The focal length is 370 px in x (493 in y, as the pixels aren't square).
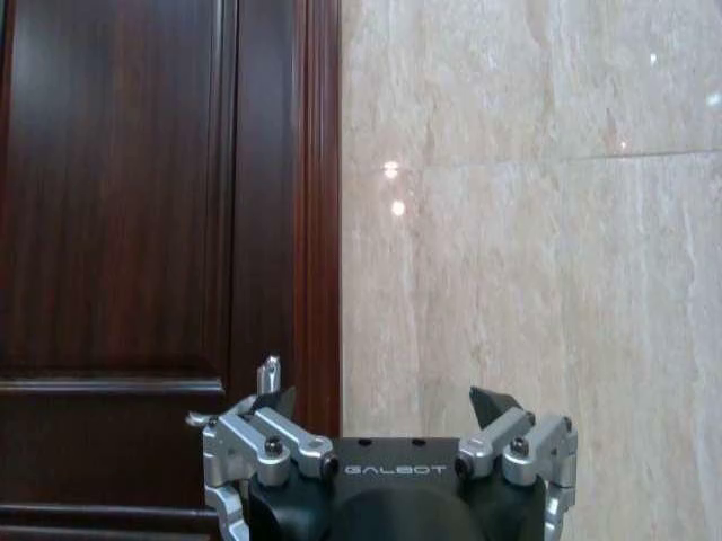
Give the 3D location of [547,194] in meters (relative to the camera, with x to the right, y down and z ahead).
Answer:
(0.207, -0.069, 0.411)

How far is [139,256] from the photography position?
573 millimetres

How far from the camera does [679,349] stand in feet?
1.247

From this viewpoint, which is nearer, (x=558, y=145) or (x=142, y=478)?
(x=558, y=145)

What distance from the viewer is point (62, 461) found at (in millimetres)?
558

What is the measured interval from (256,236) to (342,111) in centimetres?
19.9

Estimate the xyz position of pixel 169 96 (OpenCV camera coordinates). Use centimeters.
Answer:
(-31.2, -21.7, 58.9)

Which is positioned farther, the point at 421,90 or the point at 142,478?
the point at 142,478

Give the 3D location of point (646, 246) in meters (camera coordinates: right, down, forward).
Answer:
(0.307, -0.024, 0.393)

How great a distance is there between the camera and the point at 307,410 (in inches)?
16.00

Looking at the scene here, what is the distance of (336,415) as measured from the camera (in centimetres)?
39.6

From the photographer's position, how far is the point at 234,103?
572 millimetres

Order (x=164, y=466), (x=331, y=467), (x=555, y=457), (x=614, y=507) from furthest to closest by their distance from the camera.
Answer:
(x=164, y=466), (x=614, y=507), (x=555, y=457), (x=331, y=467)

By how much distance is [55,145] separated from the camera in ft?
1.998

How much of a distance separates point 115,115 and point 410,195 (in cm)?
50.8

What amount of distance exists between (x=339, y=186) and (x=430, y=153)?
112mm

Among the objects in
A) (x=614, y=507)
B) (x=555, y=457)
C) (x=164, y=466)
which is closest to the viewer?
(x=555, y=457)

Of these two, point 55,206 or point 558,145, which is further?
point 55,206

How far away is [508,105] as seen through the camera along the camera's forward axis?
0.425 metres

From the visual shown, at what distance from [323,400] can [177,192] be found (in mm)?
362

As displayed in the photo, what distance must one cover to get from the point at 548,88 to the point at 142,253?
59.6cm

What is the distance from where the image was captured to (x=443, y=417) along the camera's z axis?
404 mm

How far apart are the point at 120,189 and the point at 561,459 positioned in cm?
66.3
